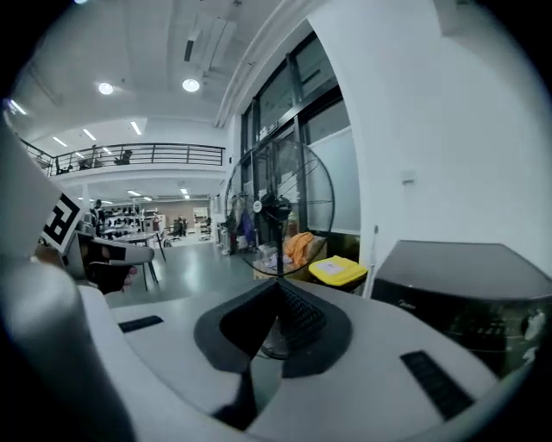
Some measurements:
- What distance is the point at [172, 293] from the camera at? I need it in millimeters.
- Close to 1370 mm.
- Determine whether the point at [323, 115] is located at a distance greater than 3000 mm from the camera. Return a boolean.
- False
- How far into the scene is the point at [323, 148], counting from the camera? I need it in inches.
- It's roughly 63.7 in from the lens.
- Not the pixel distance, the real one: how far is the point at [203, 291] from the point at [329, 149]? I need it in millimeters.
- Around 2579 mm.
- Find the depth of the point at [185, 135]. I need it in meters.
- 3.982 m or so.
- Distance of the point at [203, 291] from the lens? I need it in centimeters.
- 152.3 cm, roughly.
